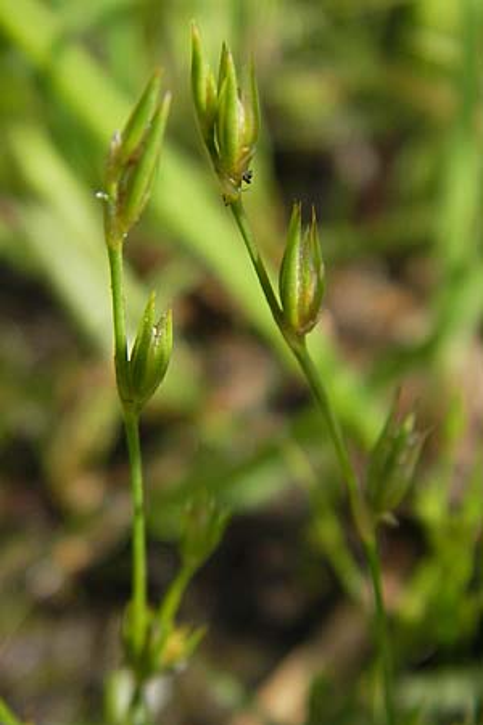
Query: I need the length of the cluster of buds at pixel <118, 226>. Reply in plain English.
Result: At full length, the cluster of buds at pixel <118, 226> measures close to 0.5 in.
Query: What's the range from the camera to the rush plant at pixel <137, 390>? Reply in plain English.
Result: The distance between the lens and the rush plant at pixel <137, 390> is 2.9 in.
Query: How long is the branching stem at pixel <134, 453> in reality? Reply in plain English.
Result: The estimated length of the branching stem at pixel <134, 453> is 0.7 in.
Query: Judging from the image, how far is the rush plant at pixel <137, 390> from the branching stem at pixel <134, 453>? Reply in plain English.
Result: distance from the rush plant at pixel <137, 390> to the branching stem at pixel <134, 453> is roughly 0.1 in
